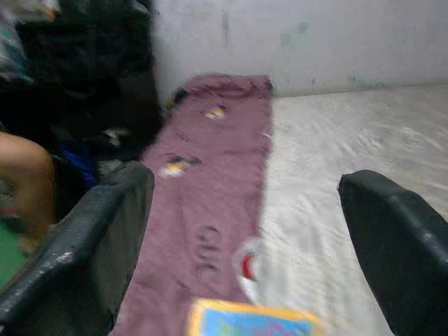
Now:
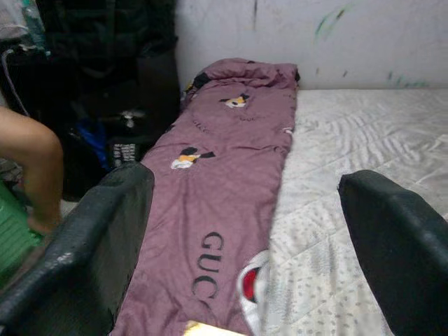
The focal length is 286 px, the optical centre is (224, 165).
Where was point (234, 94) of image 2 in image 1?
[213, 106]
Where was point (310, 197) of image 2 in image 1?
[292, 190]
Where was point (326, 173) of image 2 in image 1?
[305, 168]
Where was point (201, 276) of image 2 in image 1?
[202, 264]
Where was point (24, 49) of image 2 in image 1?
[5, 77]
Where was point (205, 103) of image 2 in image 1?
[186, 117]
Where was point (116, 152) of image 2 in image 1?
[101, 169]
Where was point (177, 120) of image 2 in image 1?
[161, 134]
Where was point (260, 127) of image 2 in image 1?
[241, 134]
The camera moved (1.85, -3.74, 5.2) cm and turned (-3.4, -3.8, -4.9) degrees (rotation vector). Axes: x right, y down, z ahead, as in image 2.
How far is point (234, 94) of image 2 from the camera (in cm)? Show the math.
Match in image 1: (213, 106)
Lens distortion: small
Without the rotation = (213, 106) rotated by (3.4, 3.8, 4.9) degrees = (238, 88)
Disparity in y = 88 − 94 = -6 px, too small to triangulate
Depth by eye ≈ 117.5 cm
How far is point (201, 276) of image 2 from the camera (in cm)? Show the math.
Match in image 1: (202, 264)
Lens distortion: small
Without the rotation = (202, 264) rotated by (3.4, 3.8, 4.9) degrees = (214, 244)
Disparity in y = 244 − 276 = -32 px
Pixels from centre = 244 − 165 = 79 px
Depth = (focal length × move down − pixels from centre × move ahead) / disparity = (286 × (-3.74) − 79 × 5.2) / (-32) = (-1069.64 − 410.8) / (-32) = -1480.44 / (-32) = 46.3 cm
